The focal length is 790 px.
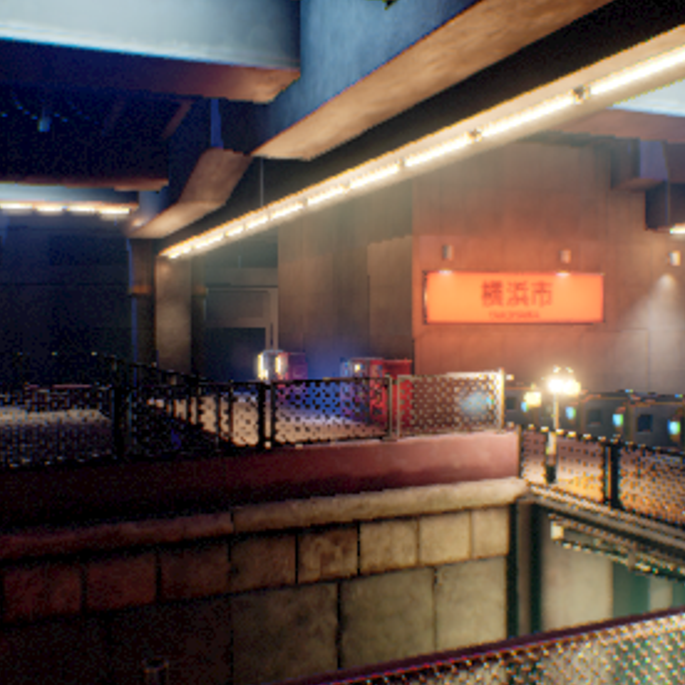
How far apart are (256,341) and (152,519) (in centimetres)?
3720

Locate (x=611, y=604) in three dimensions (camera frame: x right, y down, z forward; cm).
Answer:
(544, 533, 1626)

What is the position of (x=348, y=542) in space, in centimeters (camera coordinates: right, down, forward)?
(9, 361, 1427)

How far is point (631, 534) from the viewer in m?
13.4

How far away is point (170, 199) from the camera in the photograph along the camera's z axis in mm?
24414

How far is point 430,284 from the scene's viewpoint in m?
24.1

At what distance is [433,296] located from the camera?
79.1ft

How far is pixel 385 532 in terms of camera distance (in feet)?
47.8

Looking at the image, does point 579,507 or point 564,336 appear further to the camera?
point 564,336

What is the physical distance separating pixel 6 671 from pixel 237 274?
120ft

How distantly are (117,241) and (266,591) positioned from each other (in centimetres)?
3485

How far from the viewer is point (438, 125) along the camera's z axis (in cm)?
1287

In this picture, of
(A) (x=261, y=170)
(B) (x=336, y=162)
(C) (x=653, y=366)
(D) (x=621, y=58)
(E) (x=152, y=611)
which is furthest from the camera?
(C) (x=653, y=366)

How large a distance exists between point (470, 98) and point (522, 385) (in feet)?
47.8

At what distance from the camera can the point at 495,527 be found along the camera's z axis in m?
15.6

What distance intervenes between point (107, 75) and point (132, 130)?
1020cm

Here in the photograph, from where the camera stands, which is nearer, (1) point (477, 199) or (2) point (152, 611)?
(2) point (152, 611)

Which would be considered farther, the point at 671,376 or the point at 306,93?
the point at 671,376

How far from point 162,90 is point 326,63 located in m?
3.70

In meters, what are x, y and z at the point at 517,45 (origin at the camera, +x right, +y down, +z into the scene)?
(2.30, -3.93, 10.74)

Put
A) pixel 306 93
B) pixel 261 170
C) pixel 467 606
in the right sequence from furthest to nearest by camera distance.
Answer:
pixel 261 170, pixel 467 606, pixel 306 93

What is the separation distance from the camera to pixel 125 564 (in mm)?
12626

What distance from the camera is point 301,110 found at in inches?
563
